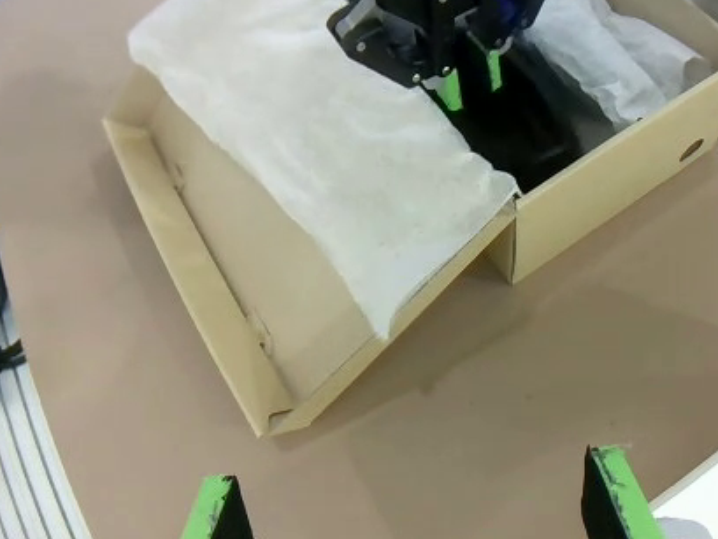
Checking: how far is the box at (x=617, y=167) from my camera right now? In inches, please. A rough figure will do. 15 inches
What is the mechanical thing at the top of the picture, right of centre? A robot gripper
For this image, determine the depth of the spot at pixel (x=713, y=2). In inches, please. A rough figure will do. 22 inches
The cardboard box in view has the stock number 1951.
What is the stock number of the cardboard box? The cardboard box's stock number is 1951.
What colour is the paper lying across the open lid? White
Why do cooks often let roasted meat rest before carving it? Resting helps the meat hold on to its juices when it is cut.
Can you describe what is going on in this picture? An open container with its lid folded back sits on a flat surface, with white wrapping paper draped over the lid. A dark robot gripper with green-tipped fingers reaches in toward something black. Two more green-tipped fingers show at the bottom edge of the view.
